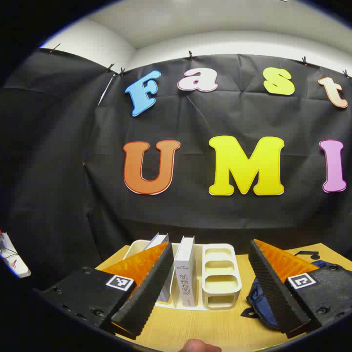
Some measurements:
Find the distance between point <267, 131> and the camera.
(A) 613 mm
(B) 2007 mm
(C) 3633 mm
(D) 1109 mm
(A) 613 mm
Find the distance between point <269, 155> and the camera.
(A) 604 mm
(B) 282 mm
(A) 604 mm
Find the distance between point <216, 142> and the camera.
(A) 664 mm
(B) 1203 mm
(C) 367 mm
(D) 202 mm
(A) 664 mm
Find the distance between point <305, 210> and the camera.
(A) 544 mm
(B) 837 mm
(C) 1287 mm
(A) 544 mm
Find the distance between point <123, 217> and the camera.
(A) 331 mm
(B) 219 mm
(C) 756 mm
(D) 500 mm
(C) 756 mm
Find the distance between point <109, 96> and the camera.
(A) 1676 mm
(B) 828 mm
(B) 828 mm
